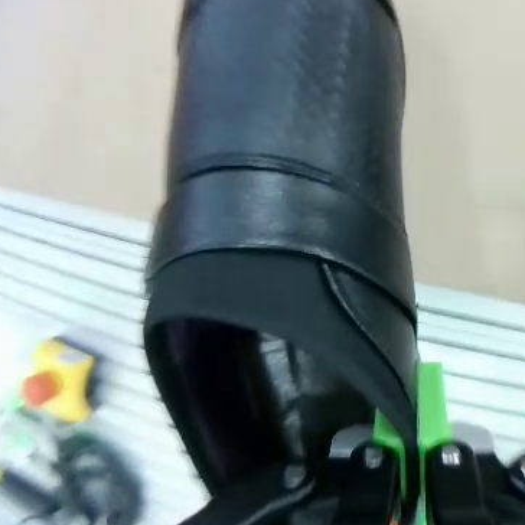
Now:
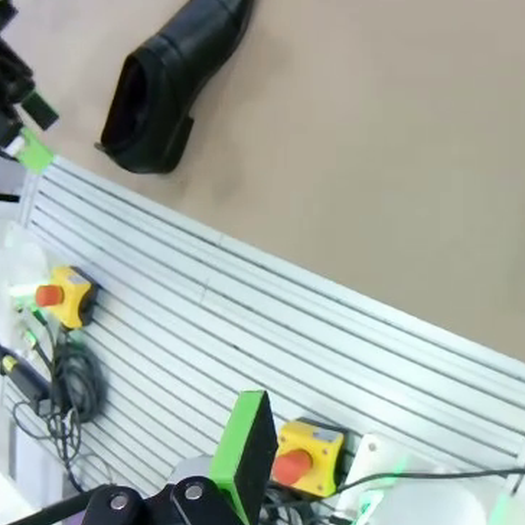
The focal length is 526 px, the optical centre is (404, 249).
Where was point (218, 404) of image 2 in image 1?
hidden
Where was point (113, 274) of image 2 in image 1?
[113, 335]
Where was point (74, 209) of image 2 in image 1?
[38, 260]
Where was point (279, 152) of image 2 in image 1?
[433, 145]
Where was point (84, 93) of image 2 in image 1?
[52, 93]
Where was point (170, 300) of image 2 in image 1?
hidden
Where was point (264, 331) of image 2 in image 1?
hidden
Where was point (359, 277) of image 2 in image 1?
out of view
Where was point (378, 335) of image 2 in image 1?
out of view
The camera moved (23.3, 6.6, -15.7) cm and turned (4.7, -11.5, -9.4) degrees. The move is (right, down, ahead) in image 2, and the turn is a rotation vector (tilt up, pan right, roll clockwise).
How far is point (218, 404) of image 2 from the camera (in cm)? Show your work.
In image 1: hidden, so can't triangulate
Estimated depth ~ 70.2 cm
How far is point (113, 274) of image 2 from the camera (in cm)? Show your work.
In image 1: (113, 335)
Lens distortion: too large to triangulate
Estimated depth ~ 76.4 cm
